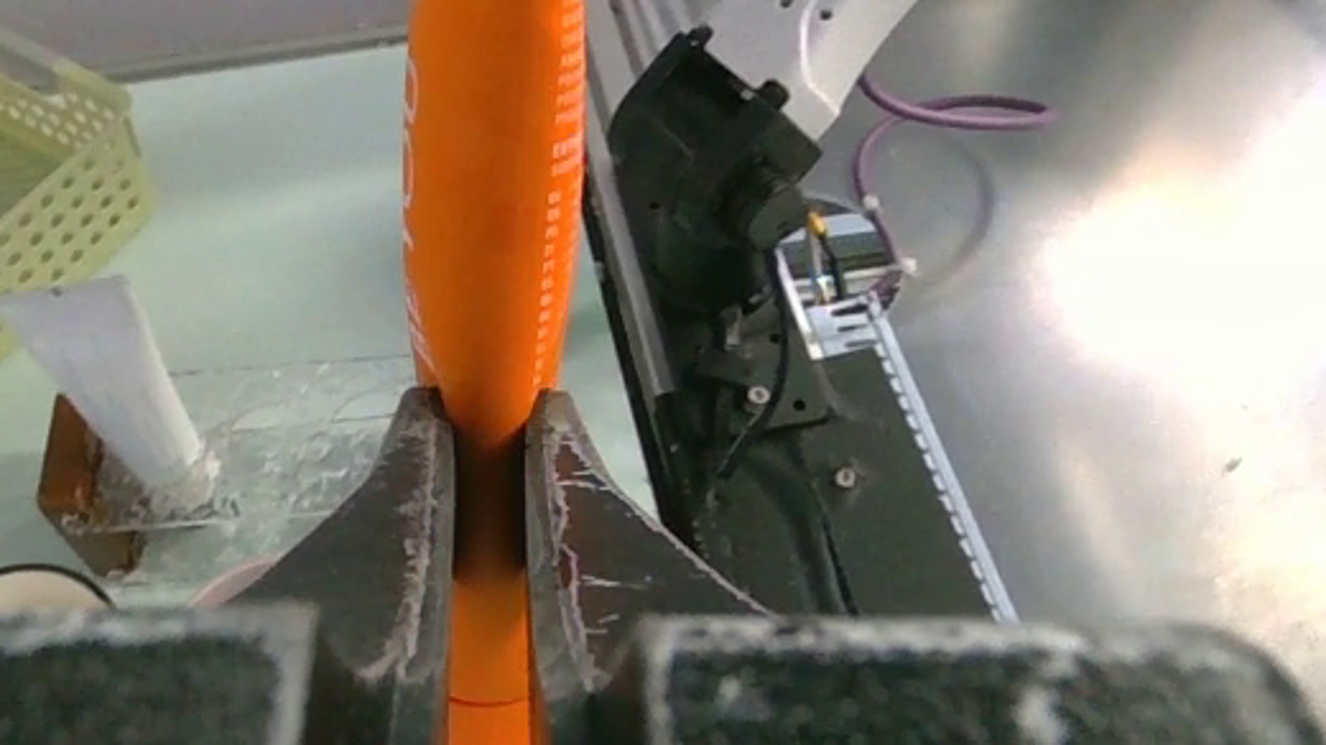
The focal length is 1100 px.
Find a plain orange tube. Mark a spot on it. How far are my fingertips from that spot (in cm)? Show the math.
Where the fingertips would meet: pixel (503, 418), depth ≈ 14.9 cm
Plain orange tube: pixel (495, 1), depth ≈ 11.4 cm
Forward = object depth − fingertip depth = 11.4 − 14.9 = -3.5 cm
Right of the fingertips ≈ 0.0 cm
Down from the fingertips ≈ -4.8 cm
Total distance = √(forward² + right² + down²) = √((-3.5)² + 0.0² + (-4.8)²) = 5.9 cm
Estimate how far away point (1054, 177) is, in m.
0.637
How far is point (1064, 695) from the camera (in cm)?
3.3
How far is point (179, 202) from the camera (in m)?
0.653
